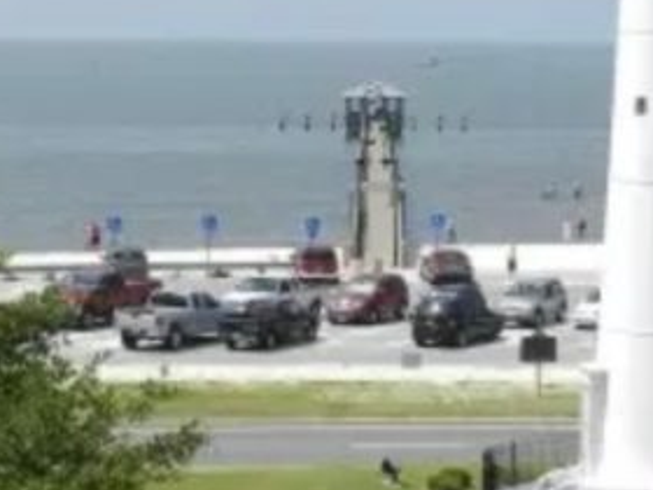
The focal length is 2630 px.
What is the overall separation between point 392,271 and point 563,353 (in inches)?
655

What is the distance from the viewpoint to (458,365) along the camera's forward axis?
5671 cm

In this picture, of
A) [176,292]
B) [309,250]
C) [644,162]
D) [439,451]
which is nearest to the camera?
[644,162]

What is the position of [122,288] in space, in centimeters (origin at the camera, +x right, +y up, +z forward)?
(-508, -107, 6574)

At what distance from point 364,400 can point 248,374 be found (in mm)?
5678

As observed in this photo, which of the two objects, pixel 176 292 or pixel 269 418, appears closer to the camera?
pixel 269 418

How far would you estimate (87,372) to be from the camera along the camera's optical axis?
20223mm

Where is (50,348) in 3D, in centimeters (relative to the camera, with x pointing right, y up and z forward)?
(-217, -81, 2071)

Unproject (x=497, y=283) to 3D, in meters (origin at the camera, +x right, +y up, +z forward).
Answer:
(5.09, -1.14, 78.16)

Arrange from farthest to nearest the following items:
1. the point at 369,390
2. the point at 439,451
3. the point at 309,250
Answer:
1. the point at 309,250
2. the point at 369,390
3. the point at 439,451

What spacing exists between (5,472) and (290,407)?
32.0 metres

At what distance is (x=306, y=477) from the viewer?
40.1m

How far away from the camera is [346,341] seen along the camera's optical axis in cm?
6218

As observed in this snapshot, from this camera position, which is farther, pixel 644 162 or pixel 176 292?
pixel 176 292

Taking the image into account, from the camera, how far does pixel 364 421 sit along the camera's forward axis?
47660mm

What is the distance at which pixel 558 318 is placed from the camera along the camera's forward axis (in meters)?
65.2

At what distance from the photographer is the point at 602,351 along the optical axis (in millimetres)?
38016

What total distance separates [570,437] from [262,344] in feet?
58.2

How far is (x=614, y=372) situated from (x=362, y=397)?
13.3 metres

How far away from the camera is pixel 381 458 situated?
141 feet

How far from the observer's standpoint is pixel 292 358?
58639mm

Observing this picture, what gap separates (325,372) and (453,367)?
276cm

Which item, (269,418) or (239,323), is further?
(239,323)
